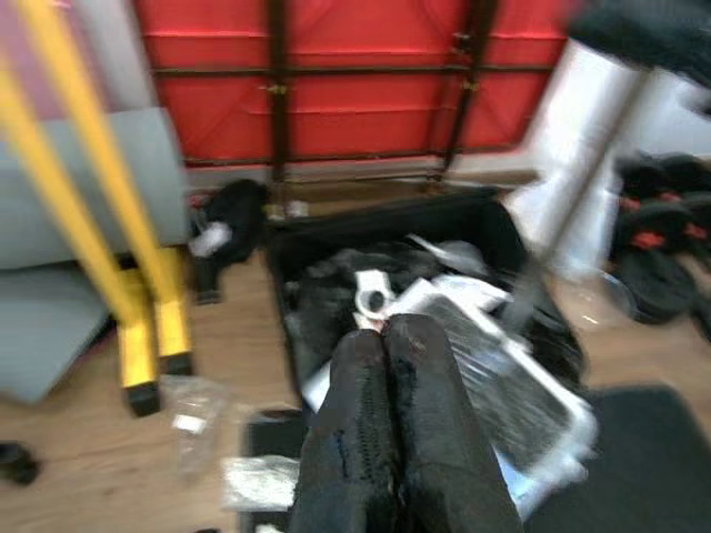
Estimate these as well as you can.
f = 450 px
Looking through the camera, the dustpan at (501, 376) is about 0.499 m away.
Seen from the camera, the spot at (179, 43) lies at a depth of 0.795 m.
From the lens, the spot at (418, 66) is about 0.917 m away.
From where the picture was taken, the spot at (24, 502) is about 0.780 m away.
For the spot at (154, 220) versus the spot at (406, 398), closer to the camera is the spot at (406, 398).
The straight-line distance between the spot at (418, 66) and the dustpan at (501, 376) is 0.680 m.
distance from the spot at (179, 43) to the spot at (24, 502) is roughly 0.853 m
